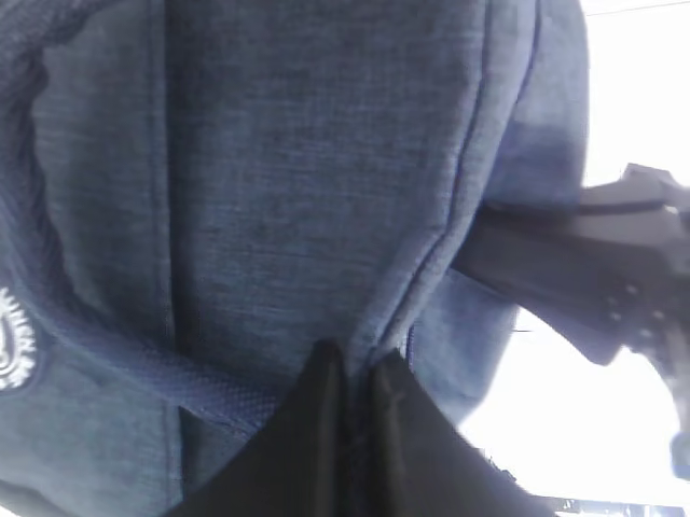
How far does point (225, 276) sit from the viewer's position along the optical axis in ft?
0.399

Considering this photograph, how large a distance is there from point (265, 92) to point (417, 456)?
0.079 metres

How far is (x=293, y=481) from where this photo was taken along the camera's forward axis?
68 mm

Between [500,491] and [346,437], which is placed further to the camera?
[346,437]

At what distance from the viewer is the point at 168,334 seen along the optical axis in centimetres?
12.8

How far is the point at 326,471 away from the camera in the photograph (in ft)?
0.231

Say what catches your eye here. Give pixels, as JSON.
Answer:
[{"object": "white logo", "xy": [12, 345]}]

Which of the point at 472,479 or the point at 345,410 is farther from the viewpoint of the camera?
the point at 345,410

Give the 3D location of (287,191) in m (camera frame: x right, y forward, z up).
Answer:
(-0.013, 0.116, 0.011)

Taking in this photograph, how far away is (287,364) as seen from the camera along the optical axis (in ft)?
0.397

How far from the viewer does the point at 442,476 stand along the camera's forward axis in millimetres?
69

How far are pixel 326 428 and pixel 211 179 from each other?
0.063 m

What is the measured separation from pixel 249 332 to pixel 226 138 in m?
0.044

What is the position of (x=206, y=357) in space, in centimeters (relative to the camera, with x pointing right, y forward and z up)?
(-3.3, 12.6, -2.7)

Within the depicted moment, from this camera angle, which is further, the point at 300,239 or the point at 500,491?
the point at 300,239

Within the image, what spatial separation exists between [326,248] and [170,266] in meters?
0.038

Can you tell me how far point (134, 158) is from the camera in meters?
0.124

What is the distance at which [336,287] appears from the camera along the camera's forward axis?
11.7 centimetres
